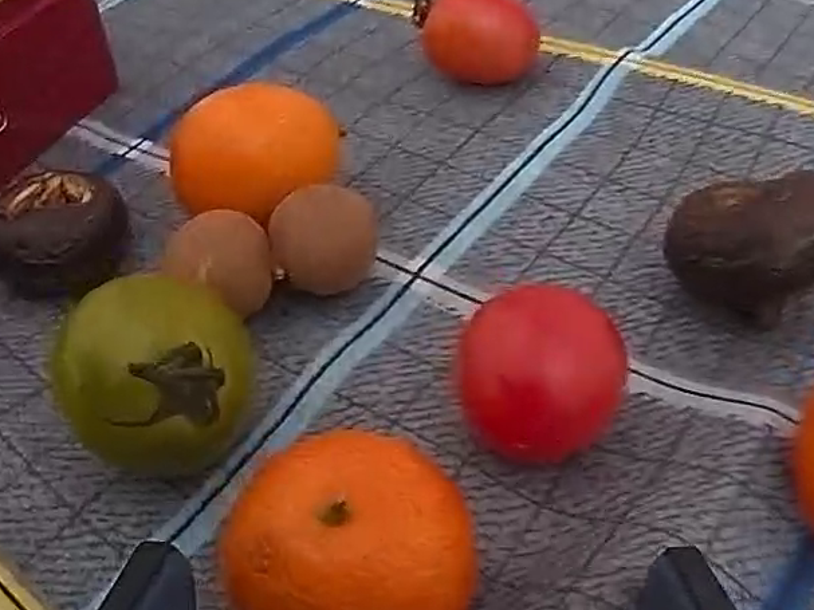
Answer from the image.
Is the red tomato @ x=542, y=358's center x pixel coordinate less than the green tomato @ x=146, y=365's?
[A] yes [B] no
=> [B]
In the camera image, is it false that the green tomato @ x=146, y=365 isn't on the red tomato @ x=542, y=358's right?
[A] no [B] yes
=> [A]
